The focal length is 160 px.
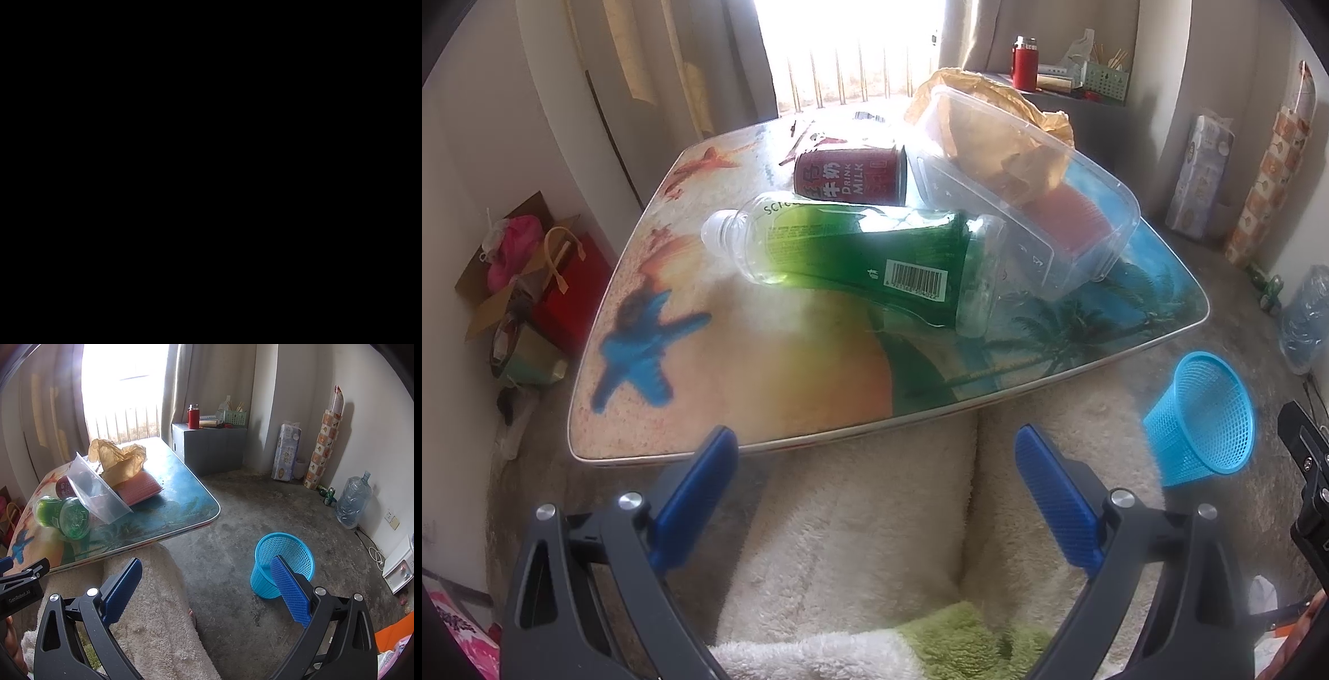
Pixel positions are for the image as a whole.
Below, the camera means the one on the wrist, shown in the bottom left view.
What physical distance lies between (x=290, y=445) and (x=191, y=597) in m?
1.35

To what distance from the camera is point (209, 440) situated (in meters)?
1.12

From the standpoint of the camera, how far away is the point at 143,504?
30.5 centimetres

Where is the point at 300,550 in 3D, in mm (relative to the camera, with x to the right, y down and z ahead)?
(405, 147, 576)

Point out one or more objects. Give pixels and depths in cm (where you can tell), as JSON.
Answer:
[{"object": "red flask", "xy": [193, 416], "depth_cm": 98.4}, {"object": "water jug", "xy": [352, 501]}, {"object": "grey cabinet", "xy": [209, 447], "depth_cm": 116.2}, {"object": "blue mesh bin", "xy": [263, 580]}, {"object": "white appliance", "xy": [398, 566]}]

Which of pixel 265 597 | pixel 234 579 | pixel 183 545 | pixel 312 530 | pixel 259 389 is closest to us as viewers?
pixel 265 597

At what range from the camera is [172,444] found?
1339 mm

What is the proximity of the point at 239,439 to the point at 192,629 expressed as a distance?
4.399ft

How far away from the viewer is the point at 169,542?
2.707 feet

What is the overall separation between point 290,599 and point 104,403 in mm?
2509

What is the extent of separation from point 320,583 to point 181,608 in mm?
815

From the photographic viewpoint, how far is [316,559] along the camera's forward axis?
75.1 centimetres

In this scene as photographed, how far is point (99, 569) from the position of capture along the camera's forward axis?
22.5 cm

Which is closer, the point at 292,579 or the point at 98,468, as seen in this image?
the point at 292,579

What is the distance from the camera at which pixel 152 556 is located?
0.801 ft

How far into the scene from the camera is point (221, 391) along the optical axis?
43.18 inches

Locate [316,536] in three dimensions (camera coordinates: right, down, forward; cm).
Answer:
(75.0, 14.6, 87.6)

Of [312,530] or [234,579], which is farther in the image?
[312,530]
